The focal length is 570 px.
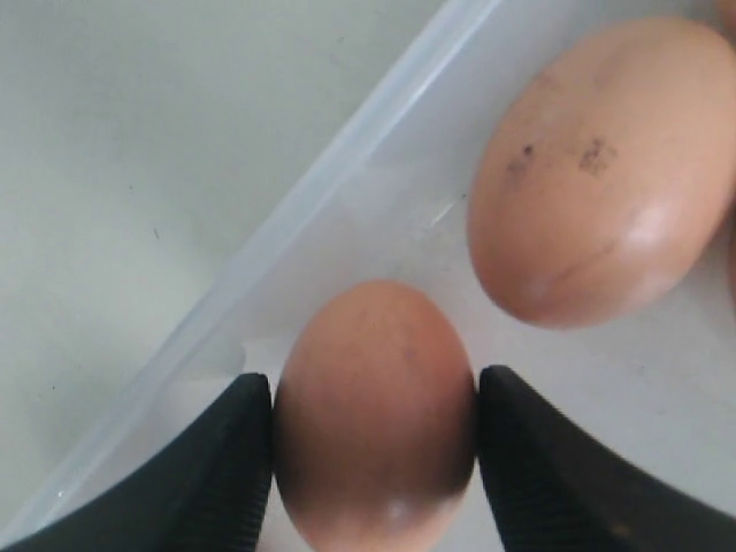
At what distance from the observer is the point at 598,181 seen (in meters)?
0.087

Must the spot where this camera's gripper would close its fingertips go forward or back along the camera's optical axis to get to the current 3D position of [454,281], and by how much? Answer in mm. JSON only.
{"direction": "forward", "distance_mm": 21}

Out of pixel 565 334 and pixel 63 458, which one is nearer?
pixel 565 334

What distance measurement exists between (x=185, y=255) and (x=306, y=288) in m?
0.041

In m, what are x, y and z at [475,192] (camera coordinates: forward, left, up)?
(0.102, -0.020, 0.011)

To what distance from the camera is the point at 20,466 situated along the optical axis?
0.196 m

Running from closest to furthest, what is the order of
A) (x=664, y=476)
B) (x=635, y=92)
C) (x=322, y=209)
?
1. (x=635, y=92)
2. (x=664, y=476)
3. (x=322, y=209)

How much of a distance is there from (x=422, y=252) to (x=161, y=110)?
3.60 inches

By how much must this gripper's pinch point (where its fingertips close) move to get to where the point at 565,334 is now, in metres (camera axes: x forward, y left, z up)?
(0.012, -0.045, 0.015)

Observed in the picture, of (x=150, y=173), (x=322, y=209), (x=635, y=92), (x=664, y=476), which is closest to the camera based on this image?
(x=635, y=92)

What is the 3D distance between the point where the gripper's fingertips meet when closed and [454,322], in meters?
0.034

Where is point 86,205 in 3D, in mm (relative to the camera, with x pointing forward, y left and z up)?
(183, 89, 15)

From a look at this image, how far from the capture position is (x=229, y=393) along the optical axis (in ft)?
0.341

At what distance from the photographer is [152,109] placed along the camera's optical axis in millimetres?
173

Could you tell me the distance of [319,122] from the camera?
153 mm

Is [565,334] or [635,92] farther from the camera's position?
[565,334]

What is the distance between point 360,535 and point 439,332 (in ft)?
0.130

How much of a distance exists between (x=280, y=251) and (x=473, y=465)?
3.03 inches

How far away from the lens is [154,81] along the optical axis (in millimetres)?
173

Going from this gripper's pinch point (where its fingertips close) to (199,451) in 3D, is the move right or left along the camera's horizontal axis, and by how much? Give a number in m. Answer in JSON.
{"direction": "left", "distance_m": 0.026}

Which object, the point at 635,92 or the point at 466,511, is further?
the point at 466,511

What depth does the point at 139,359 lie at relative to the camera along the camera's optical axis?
0.579ft

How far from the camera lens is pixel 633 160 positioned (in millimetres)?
85

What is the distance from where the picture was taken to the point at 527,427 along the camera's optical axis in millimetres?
90

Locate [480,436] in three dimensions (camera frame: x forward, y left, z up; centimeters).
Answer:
(11.4, -2.3, -3.7)

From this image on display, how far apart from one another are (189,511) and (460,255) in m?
0.089

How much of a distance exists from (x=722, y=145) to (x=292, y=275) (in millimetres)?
105
